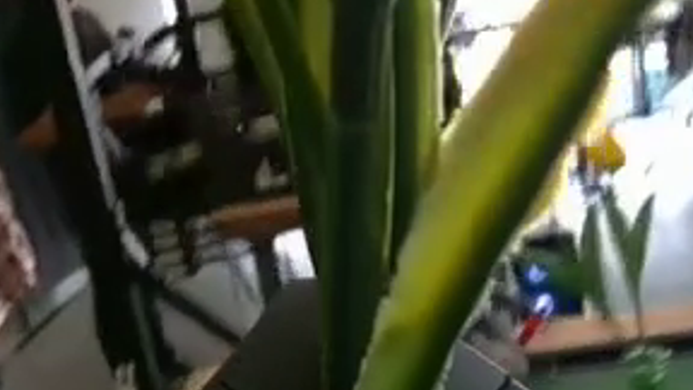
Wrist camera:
Q: In this picture, how far from the camera is the spot at pixel (263, 49) (centimeters)? Leave out the unit.
A: 9
Q: In this picture, how far from the camera is the spot at pixel (578, 369) (centimeters)? Leave out the unit.
A: 91
Q: In this picture, how far from the camera is the spot at pixel (443, 347) (centimeters)? Leave out the unit.
A: 7
Q: In this picture, how far from the camera is the spot at pixel (92, 193) (centimeters)? Leave out the unit.
A: 84
Q: In this picture, how far from the camera is the spot at pixel (342, 379) (centimeters)? Leave out the unit.
A: 8
Q: In this picture, how far from the camera is the spot at pixel (114, 318) (centimeters)? Leave out the unit.
A: 88
Q: distance the spot at pixel (155, 369) and the spot at pixel (342, 379)
Answer in centimeters. Leave out the unit.
A: 88
